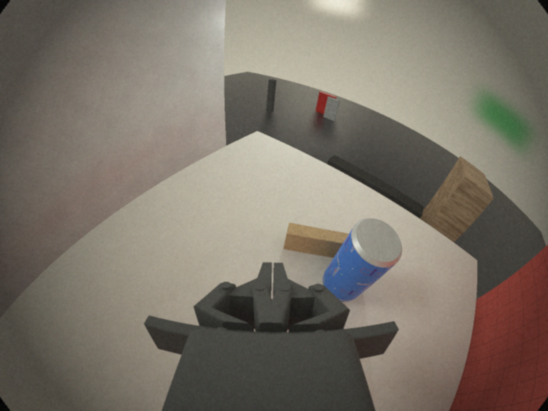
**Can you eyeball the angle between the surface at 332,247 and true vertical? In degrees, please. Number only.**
0

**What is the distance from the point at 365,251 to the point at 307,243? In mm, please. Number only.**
121

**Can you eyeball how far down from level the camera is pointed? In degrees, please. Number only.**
47

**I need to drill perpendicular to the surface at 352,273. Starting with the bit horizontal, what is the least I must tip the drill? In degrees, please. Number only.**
0

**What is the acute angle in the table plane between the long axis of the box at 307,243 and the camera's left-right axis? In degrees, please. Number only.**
10

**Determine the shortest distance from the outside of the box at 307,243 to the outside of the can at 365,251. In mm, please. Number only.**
9

